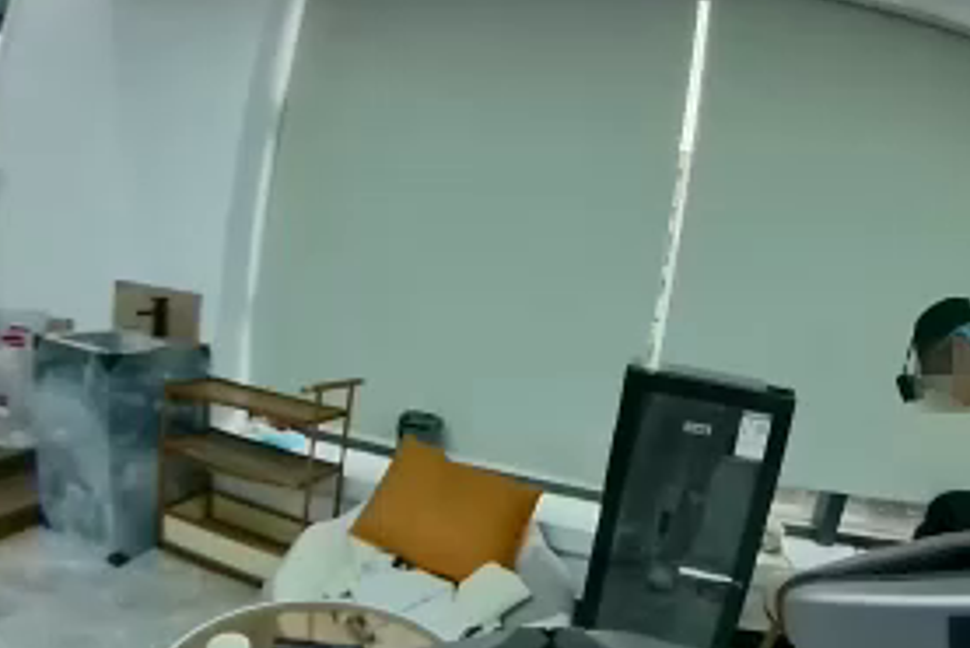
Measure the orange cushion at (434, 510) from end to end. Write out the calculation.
Physical span: about 51.5 cm
Edges: (380, 488), (519, 545)
Span in the image = sqrt((519 - 380)^2 + (545 - 488)^2) = 150 px
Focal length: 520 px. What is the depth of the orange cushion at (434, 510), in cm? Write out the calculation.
Distance from the camera = focal length * physical span / span in the image = 520 * 51.5 / 150 = 178.5 cm
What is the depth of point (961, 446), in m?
1.756
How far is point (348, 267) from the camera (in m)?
2.126
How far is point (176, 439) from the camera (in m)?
1.844
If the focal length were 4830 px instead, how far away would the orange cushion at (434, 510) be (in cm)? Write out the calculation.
Distance from the camera = focal length * physical span / span in the image = 4830 * 51.5 / 150 = 1658.3 cm
